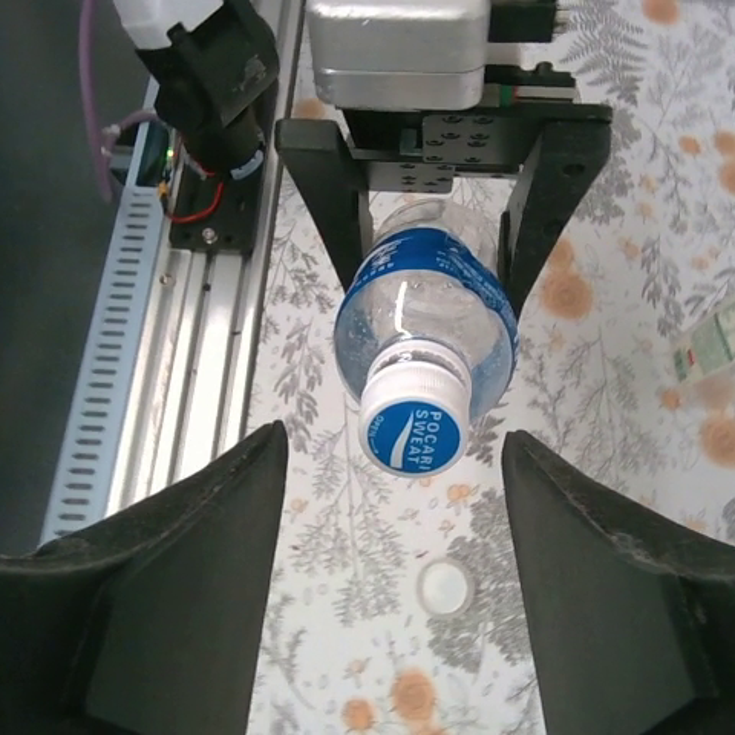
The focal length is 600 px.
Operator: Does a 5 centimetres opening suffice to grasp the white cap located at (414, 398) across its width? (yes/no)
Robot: Yes
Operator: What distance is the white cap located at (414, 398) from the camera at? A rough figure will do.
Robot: 6 inches
